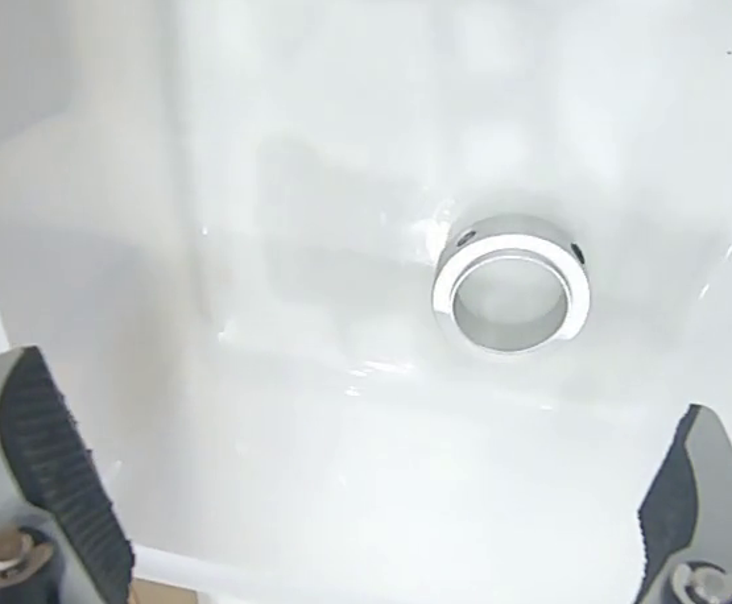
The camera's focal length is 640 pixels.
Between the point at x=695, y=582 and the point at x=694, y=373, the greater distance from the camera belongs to the point at x=694, y=373.
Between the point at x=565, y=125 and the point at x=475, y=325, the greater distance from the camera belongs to the point at x=475, y=325.
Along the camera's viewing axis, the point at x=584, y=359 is 0.222 metres out.
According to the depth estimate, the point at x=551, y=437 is 0.242 metres from the camera.
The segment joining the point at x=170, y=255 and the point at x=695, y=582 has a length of 0.197 metres.
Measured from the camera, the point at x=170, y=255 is 0.230 metres away.
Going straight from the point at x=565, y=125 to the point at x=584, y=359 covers 0.082 metres.
